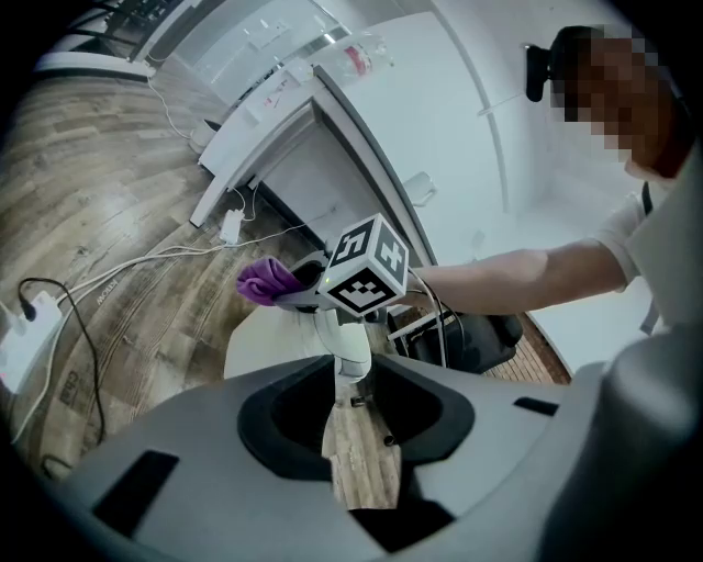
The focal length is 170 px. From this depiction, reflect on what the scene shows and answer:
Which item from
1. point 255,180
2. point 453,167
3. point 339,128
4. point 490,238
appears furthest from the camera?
point 490,238

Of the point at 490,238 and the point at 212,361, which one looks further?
the point at 490,238

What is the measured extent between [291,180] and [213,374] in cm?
131.9

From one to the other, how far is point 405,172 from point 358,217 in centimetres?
56.9

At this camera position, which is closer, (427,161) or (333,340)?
(333,340)

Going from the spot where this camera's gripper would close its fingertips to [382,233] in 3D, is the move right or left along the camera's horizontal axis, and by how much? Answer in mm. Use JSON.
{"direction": "right", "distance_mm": 23}

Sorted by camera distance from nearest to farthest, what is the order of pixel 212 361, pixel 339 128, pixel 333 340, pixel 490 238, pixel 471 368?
pixel 333 340 → pixel 212 361 → pixel 339 128 → pixel 471 368 → pixel 490 238

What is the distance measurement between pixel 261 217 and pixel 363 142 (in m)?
0.878

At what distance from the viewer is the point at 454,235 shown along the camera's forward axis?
5.655 feet

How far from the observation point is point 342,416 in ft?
2.138

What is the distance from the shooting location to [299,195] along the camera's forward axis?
125.3 cm

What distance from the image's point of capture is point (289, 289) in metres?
0.242

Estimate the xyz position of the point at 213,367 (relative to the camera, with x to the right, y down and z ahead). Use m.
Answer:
(-0.410, 0.271, 0.373)

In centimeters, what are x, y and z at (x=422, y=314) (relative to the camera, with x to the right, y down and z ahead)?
(89.6, 48.7, 199.3)

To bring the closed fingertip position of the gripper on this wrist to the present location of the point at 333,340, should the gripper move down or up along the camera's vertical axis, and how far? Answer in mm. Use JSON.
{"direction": "down", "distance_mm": 62}

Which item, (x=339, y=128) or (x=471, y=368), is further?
(x=471, y=368)

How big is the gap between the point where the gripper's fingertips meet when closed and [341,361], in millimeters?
188

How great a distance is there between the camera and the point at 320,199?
1.300 m

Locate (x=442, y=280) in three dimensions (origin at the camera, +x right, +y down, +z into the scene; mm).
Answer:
(129, 6, 220)

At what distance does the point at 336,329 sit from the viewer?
1.016ft

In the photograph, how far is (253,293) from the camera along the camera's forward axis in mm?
223

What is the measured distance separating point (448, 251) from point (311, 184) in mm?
1701

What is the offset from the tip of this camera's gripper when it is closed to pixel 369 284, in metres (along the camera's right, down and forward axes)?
(0.009, -0.045, 0.044)

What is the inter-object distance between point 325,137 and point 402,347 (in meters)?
2.205

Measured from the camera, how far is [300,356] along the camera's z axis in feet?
0.791

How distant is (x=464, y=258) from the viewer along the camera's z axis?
1.968 m

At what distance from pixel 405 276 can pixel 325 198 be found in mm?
1332
